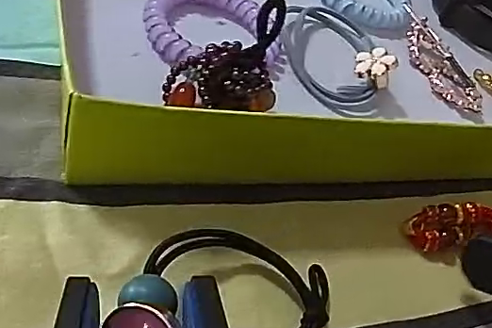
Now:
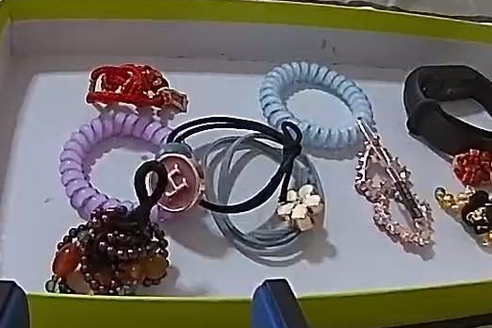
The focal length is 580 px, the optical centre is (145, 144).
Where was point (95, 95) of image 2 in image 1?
out of view
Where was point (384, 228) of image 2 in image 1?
[440, 96]
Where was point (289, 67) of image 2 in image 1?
out of view
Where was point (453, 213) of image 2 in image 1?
out of view
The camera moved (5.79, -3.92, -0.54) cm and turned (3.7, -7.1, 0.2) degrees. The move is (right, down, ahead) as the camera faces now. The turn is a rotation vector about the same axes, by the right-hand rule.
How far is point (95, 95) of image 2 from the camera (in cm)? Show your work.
In image 1: out of view, so can't triangulate
Depth by eye ≈ 23.0 cm
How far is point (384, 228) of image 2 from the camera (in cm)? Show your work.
In image 1: (440, 96)
Lens distortion: too large to triangulate
Depth by eye ≈ 21.2 cm
